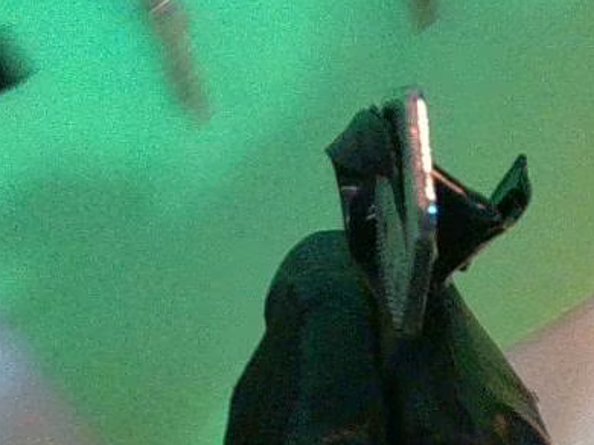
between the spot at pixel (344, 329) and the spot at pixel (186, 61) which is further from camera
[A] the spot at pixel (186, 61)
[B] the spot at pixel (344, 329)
[A] the spot at pixel (186, 61)
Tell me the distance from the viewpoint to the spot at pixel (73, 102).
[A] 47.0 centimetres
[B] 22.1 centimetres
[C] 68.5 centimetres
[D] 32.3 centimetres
[B] 22.1 centimetres
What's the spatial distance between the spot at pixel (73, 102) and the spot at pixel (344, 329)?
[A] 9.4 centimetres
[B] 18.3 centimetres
[B] 18.3 centimetres
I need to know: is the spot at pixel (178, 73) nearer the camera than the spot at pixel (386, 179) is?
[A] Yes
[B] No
[B] No
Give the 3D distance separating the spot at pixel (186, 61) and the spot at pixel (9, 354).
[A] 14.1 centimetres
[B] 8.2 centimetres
[A] 14.1 centimetres
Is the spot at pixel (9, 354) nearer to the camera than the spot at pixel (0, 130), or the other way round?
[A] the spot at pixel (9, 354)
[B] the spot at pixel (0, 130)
[B] the spot at pixel (0, 130)
